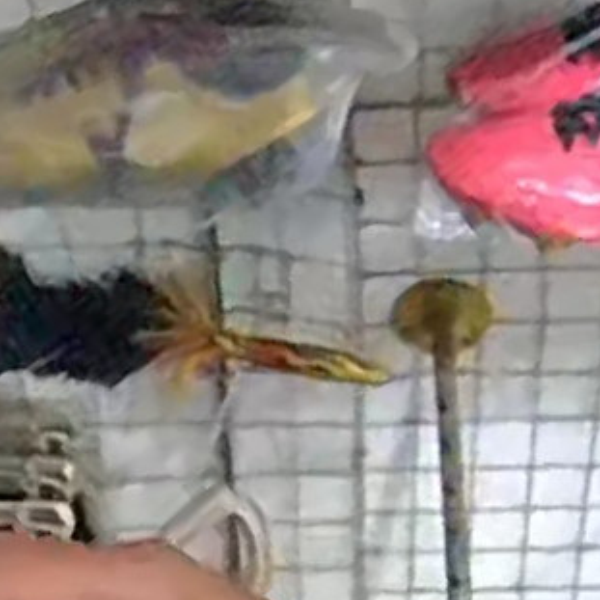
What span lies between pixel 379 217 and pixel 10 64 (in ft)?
1.093

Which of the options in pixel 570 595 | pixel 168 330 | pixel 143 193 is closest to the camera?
pixel 143 193

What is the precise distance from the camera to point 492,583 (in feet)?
4.000

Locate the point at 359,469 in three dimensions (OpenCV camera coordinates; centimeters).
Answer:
(5.2, 14.3, 112.8)

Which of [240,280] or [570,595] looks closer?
[240,280]

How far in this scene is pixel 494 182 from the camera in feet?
2.449

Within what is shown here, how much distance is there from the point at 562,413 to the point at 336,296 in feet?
0.764

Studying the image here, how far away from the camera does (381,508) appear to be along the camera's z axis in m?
1.152

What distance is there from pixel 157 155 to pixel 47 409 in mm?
395

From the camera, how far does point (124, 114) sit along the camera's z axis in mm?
717

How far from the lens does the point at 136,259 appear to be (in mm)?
1002

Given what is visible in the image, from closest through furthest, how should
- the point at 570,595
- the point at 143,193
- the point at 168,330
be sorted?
the point at 143,193 → the point at 168,330 → the point at 570,595

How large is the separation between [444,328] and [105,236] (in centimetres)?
27.4

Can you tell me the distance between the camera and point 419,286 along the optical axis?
3.281ft

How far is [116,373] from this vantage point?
93.8 centimetres

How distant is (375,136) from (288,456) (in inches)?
12.68

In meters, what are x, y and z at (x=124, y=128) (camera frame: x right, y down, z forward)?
(-0.098, -0.096, 0.718)

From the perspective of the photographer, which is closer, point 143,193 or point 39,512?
point 143,193

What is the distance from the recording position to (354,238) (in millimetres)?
975

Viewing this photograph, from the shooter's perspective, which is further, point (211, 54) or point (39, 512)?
point (39, 512)

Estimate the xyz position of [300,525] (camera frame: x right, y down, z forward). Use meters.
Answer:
(0.001, 0.196, 1.169)

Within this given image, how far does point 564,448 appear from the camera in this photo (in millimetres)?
1119

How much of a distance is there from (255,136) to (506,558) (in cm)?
61.1
